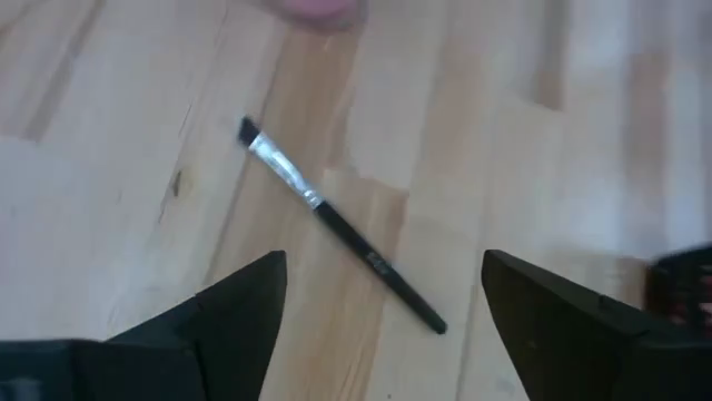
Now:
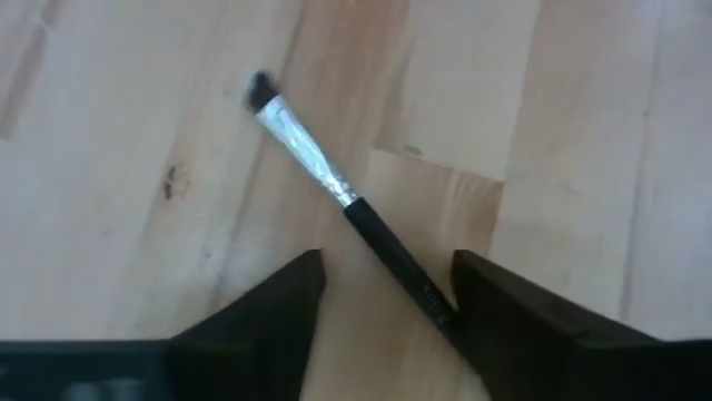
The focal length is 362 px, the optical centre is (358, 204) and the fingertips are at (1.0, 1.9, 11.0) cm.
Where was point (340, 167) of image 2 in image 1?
[307, 179]
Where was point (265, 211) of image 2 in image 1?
[249, 205]
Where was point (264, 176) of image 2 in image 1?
[248, 182]
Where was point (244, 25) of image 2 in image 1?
[233, 80]
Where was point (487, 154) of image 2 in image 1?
[400, 172]
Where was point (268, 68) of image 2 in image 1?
[251, 113]
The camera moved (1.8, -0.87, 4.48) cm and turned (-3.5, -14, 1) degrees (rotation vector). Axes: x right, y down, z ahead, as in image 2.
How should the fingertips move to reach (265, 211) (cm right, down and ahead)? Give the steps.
In image 1: (249, 205)
Lens distortion: small
Corrected for the turn = (249, 205) rotated by (3.5, 14, -1) degrees = (340, 184)
Disparity in x = 340 - 265 = 75 px
Pixels from centre = 340 - 358 = -18 px
Depth = (focal length * move right - pixels from centre * move ahead) / disparity = (362 * 1.8 - (-18) * 4.48) / 75 = (651.6 - (-80.64)) / 75 = 732.24 / 75 = 9.8 cm
Right of the camera = (x - centre x) * depth / focal length = (265 - 358) * 9.8 / 362 = -2.5 cm
Down from the camera = (y - centre y) * depth / focal length = (211 - 204) * 9.8 / 362 = 0.2 cm
From the fingertips = (right, down, depth) - fingertips = (-2.5, 0.2, 9.8) - (1.0, 1.9, 11.0) = (-3.5, -1.7, -1.2) cm
Between the fingers? no
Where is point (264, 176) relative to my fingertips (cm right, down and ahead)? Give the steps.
In image 1: (248, 182)
Lens distortion: small
Corrected for the turn = (248, 182) rotated by (3.5, 14, -1) degrees = (339, 162)
Disparity in x = 339 - 264 = 75 px
Pixels from centre = 339 - 358 = -19 px
Depth = (focal length * move right - pixels from centre * move ahead) / disparity = (362 * 1.8 - (-19) * 4.48) / 75 = (651.6 - (-85.12)) / 75 = 736.72 / 75 = 9.8 cm
Right of the camera = (x - centre x) * depth / focal length = (264 - 358) * 9.8 / 362 = -2.5 cm
Down from the camera = (y - centre y) * depth / focal length = (176 - 204) * 9.8 / 362 = -0.8 cm
From the fingertips = (right, down, depth) - fingertips = (-2.5, -0.8, 9.8) - (1.0, 1.9, 11.0) = (-3.5, -2.7, -1.2) cm
Between the fingers? no
